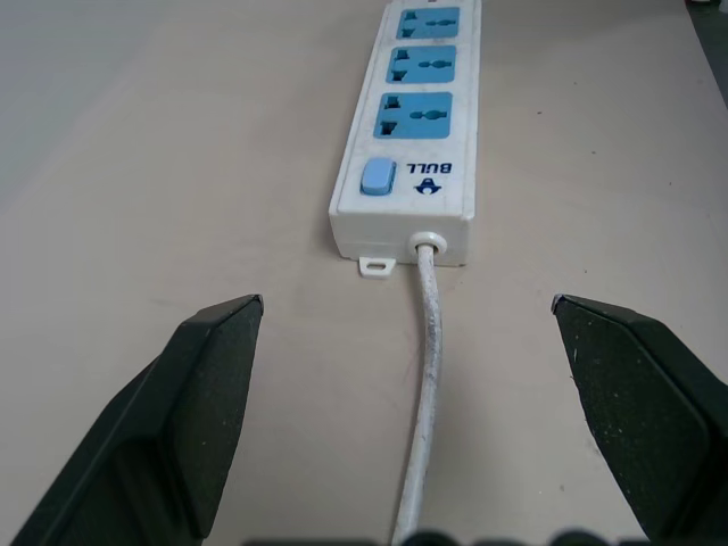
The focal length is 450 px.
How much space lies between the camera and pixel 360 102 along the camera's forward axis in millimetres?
207

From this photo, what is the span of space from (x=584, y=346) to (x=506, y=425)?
0.07 meters

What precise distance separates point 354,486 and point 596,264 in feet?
0.43

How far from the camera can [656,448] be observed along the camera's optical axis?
6.8 cm

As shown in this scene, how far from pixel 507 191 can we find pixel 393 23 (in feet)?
0.37

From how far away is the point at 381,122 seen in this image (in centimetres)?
19.8

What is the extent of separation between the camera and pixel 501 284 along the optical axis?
186 millimetres

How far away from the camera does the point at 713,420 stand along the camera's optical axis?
59 mm

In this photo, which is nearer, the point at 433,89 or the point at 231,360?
the point at 231,360

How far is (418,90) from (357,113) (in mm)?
30

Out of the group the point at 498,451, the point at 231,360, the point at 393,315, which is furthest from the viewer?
the point at 393,315

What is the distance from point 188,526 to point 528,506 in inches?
4.33

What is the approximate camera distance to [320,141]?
24.7cm

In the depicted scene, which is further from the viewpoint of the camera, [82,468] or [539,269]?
[539,269]

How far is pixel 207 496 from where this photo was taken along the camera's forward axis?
0.232ft

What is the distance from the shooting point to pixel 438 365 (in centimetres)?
16.2

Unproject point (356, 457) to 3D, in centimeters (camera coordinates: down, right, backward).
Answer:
(6.4, -0.3, -15.6)

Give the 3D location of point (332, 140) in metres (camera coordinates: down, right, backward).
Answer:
(-0.074, -0.018, -0.246)

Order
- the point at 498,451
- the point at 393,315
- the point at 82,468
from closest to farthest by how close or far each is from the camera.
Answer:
the point at 82,468
the point at 498,451
the point at 393,315

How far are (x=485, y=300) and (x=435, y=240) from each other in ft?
0.11

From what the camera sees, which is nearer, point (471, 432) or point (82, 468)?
point (82, 468)

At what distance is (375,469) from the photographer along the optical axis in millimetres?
153

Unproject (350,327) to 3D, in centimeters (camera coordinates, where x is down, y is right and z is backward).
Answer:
(2.1, -0.6, -18.3)
